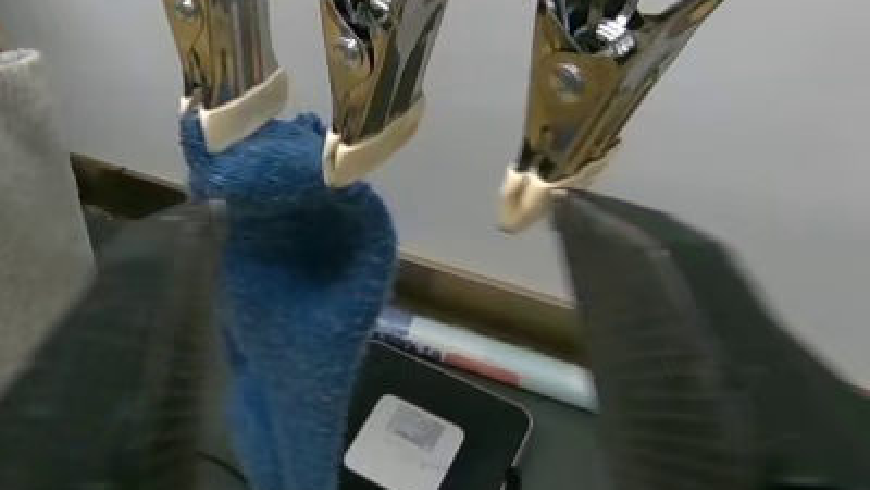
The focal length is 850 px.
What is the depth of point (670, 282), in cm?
7.6
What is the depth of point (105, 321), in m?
0.075
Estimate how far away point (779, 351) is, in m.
0.070
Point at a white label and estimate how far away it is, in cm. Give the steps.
Pixel: (414, 449)
Endpoints: (361, 428), (446, 470)
Size in pixels = sqrt((446 - 361)^2 + (470 - 428)^2) = 95 px
Physical size: about 10.6 cm
Depth = focal length * physical size / size in pixels = 850 * 10.6 / 95 = 94.8 cm
